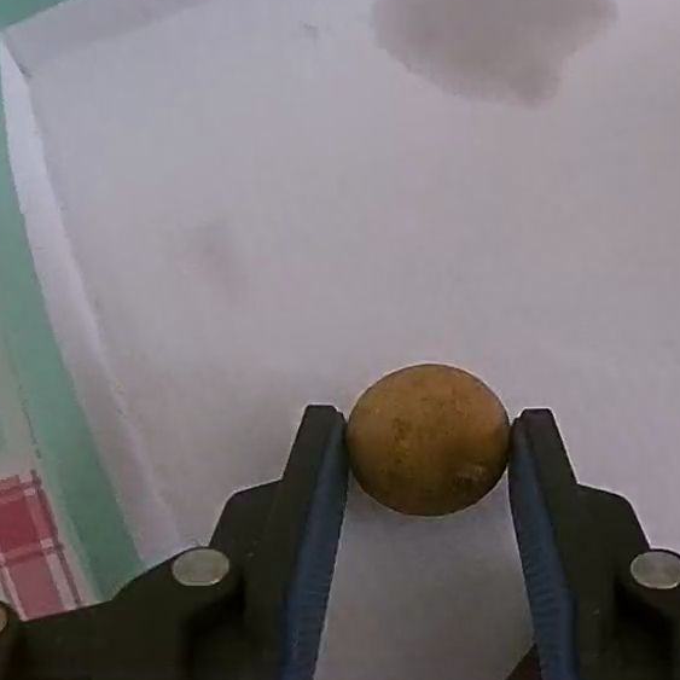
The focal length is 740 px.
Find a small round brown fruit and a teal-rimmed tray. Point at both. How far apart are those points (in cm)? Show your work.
Small round brown fruit: at (428, 437), depth: about 10.4 cm
Teal-rimmed tray: at (9, 157), depth: about 12.0 cm
Difference across the image: about 8.7 cm
Depth difference = 12.0 - 10.4 = 1.6 cm
Total distance = sqrt(difference across the image^2 + depth difference^2) = sqrt(8.7^2 + 1.6^2) = 8.8 cm
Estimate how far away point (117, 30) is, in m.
0.147
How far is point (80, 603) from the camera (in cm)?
11.2
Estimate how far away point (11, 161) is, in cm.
12.1
